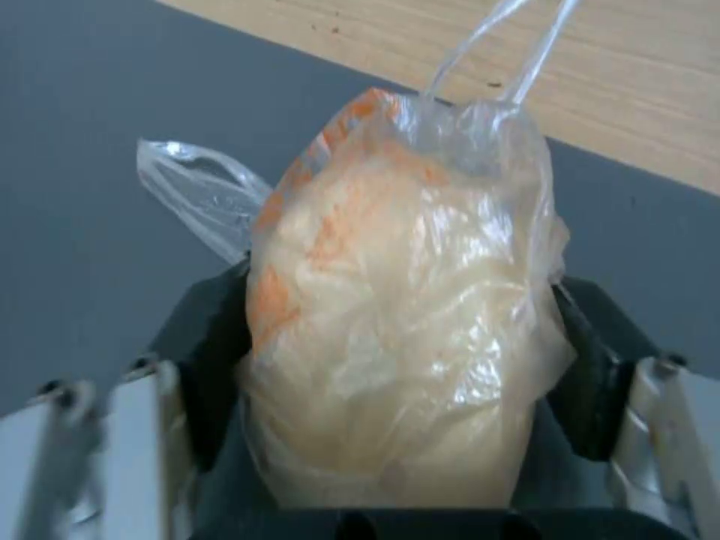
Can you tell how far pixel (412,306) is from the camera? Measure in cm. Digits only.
8.3
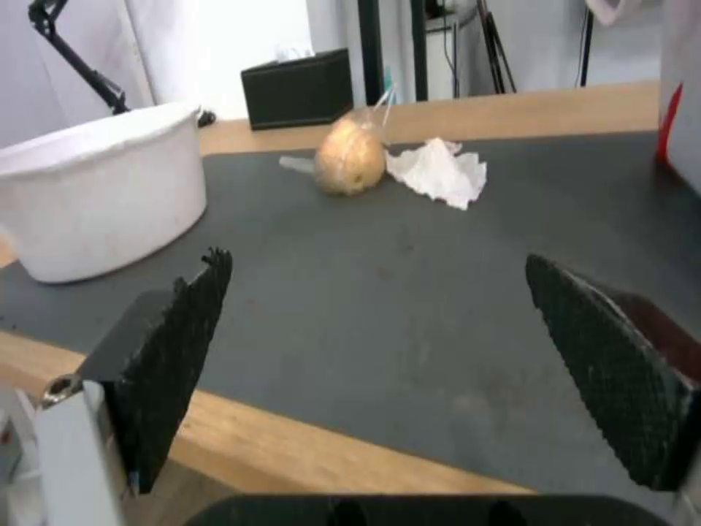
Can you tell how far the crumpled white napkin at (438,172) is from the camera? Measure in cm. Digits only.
39.1
